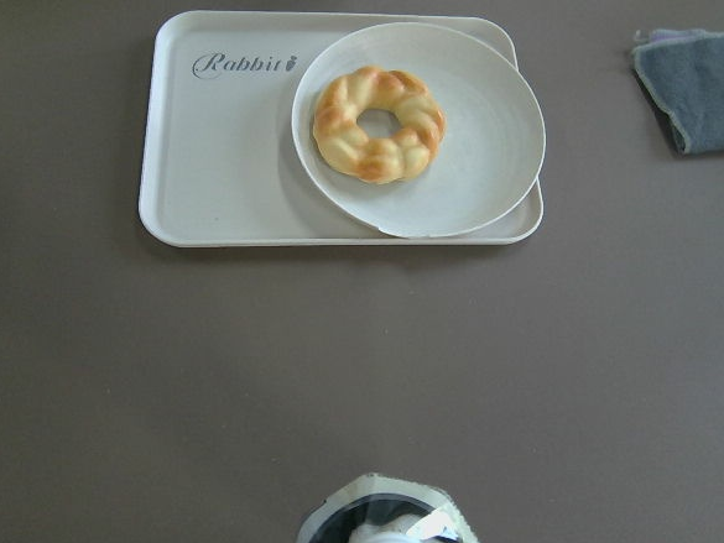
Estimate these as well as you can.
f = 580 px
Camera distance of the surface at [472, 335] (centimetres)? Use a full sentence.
The surface at [472, 335] lies at roughly 39.8 cm from the camera.
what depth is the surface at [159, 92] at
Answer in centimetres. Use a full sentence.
The surface at [159, 92] lies at roughly 44.5 cm from the camera.
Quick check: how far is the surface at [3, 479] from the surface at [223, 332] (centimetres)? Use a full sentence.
Going straight from the surface at [3, 479] to the surface at [223, 332] covers 15.6 cm.
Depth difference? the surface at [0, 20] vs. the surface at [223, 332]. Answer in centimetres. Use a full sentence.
With the surface at [223, 332] set to zero depth, the surface at [0, 20] sits at 7.5 cm.
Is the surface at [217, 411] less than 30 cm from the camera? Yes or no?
No
